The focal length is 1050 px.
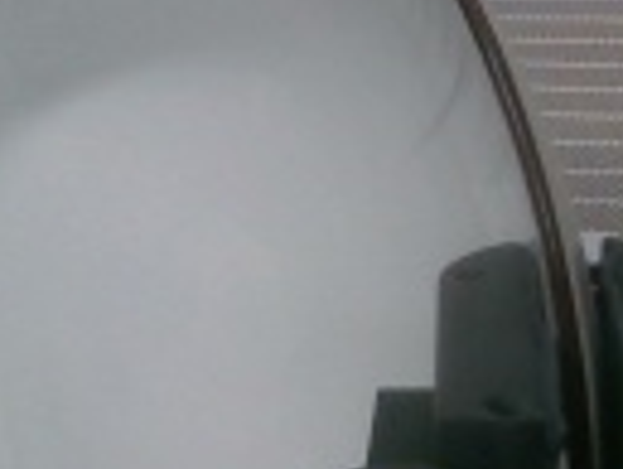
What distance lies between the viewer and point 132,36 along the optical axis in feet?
0.585

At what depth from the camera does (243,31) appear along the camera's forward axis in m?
0.165

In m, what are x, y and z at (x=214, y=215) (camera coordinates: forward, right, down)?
(0.178, -0.015, -0.003)

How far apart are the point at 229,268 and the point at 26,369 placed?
5.2cm

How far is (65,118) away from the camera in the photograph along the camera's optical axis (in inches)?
7.52

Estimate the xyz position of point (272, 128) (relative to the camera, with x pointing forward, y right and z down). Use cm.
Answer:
(16.7, -0.5, -1.7)

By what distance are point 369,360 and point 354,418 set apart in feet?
0.033

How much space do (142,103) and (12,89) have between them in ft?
0.087

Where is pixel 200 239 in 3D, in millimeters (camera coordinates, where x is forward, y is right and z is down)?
(181, -18, 1)

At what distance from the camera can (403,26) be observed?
0.133 metres

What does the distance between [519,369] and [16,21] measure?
0.434ft

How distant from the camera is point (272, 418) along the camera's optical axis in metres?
0.176

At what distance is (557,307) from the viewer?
0.089 m

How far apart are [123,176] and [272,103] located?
3.5 centimetres

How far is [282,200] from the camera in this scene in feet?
0.556

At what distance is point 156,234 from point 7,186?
33 mm

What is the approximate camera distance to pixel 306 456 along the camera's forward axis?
17.1 cm

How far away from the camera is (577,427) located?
8.5 cm
